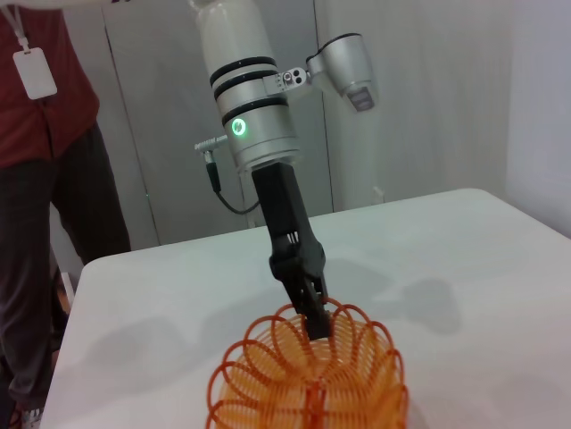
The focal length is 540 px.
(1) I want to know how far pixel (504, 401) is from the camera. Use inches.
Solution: 17.6 inches.
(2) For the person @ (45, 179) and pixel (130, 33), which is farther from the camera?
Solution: Pixel (130, 33).
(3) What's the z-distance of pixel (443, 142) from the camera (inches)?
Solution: 45.6 inches.
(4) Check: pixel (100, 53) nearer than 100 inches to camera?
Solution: Yes.
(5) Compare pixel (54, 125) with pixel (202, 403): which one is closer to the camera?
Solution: Pixel (202, 403).
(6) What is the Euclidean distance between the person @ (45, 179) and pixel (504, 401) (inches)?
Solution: 40.4 inches.
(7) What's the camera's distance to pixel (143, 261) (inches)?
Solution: 28.7 inches.
